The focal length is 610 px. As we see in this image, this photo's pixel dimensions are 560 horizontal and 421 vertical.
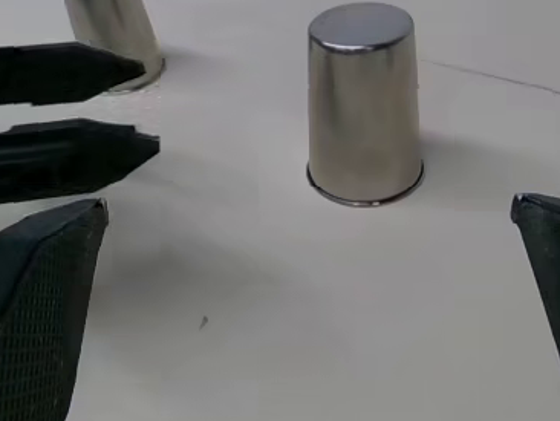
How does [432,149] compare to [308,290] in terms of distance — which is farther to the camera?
[432,149]

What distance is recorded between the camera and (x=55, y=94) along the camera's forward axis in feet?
0.88

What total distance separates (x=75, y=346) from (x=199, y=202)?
0.701 feet

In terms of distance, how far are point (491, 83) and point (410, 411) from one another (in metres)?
0.21

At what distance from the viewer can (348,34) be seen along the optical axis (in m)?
0.24

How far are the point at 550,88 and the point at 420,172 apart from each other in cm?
10.1

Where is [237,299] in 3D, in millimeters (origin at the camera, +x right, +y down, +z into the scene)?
(-17, 36, 248)

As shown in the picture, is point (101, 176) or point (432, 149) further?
point (432, 149)

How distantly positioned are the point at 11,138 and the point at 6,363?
0.16m

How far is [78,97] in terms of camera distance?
0.27 meters

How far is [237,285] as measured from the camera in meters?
0.25

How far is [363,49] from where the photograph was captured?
0.24 meters

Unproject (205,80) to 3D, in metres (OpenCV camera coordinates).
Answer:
(-0.049, -0.085, 0.388)

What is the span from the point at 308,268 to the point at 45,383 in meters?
0.19

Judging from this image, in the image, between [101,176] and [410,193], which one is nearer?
[101,176]

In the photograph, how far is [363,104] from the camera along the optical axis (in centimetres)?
25.3

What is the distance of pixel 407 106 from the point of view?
264 mm

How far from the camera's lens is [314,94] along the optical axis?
26.4cm

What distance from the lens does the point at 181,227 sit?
0.938 feet

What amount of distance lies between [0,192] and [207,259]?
0.09m

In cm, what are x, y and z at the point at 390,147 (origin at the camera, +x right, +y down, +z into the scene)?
(4.9, -2.8, 27.0)
